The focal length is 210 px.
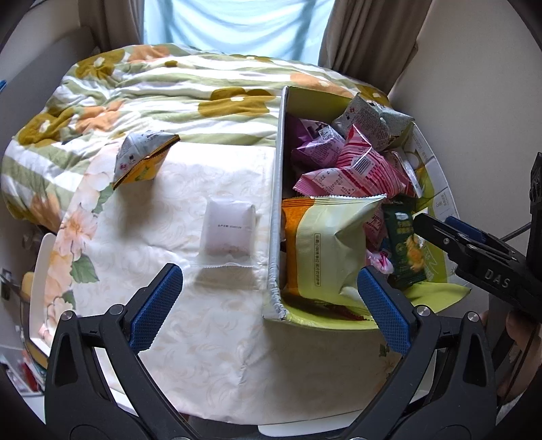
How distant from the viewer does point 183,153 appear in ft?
1.130

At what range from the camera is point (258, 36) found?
3.412ft

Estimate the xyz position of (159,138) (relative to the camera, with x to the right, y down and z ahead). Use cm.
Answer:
(-15.9, -9.8, 25.6)

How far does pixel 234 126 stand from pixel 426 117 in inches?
39.45

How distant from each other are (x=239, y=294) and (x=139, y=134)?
0.879ft

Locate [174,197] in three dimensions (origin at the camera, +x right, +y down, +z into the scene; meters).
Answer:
(-0.147, -0.015, 0.298)

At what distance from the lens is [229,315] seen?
230mm

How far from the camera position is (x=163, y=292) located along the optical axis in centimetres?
8.5

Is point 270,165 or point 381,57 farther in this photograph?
point 381,57

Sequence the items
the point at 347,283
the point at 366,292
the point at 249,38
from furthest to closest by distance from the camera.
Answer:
the point at 249,38, the point at 347,283, the point at 366,292

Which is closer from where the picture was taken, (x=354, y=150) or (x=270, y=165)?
(x=354, y=150)

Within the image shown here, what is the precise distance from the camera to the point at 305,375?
0.654 feet

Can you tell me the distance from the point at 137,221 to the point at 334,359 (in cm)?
34.3

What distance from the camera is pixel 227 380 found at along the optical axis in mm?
184

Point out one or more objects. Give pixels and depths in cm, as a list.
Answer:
- pale floral sheet (209, 325): 22.0 cm
- pale green bag (332, 247): 15.0 cm
- flowered quilt (152, 87): 69.7 cm
- white translucent packet (229, 226): 25.3 cm
- grey-and-yellow pouch (142, 158): 24.8 cm

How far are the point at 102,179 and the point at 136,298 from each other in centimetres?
34.5

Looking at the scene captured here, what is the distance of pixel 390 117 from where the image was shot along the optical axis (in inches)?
9.83

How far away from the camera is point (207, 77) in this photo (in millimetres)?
754
